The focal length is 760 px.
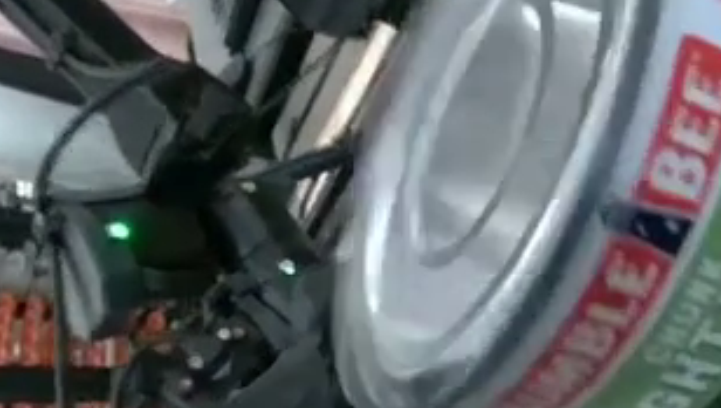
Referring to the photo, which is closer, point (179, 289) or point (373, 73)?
point (179, 289)

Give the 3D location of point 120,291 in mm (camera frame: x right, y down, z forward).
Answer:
(-113, 42, 371)

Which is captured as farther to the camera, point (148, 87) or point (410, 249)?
point (148, 87)

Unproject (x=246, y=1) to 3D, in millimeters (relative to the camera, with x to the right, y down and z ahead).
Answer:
(-162, -294, 1148)

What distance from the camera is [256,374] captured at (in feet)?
1.314

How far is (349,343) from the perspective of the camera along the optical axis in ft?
0.379

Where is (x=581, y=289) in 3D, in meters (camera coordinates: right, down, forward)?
(0.023, 0.009, 0.078)

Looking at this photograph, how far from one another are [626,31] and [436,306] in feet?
0.131

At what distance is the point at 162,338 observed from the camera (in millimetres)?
390

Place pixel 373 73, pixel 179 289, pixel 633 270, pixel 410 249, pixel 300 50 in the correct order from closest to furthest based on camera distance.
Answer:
pixel 633 270
pixel 410 249
pixel 179 289
pixel 373 73
pixel 300 50

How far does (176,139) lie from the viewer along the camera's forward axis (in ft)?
1.418

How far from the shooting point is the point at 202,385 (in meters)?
0.381

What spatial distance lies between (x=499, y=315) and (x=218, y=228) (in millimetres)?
359

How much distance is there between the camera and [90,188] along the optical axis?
0.424 metres

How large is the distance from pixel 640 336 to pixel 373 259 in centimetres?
4.6

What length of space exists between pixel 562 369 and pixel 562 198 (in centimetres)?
2.1

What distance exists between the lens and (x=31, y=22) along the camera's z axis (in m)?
0.473

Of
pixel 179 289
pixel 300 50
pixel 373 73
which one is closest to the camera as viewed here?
pixel 179 289

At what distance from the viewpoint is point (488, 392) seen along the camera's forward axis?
8.8cm

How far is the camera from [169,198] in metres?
0.434

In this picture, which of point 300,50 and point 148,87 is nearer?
point 148,87

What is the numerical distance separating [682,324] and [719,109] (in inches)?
0.96

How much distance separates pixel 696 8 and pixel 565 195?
24 mm
